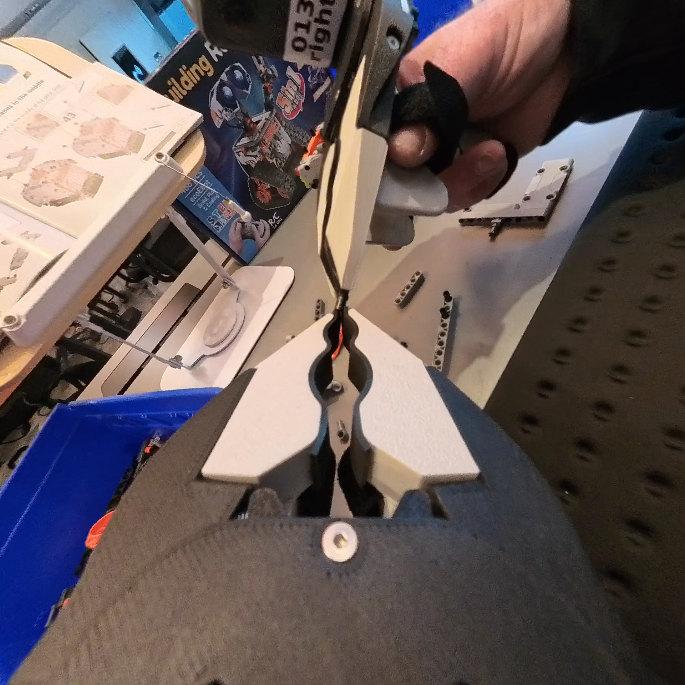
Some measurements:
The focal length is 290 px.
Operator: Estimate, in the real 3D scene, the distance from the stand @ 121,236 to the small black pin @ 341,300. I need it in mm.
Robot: 252
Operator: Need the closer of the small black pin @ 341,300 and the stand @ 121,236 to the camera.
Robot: small black pin
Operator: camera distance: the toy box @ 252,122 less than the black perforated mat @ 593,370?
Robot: no
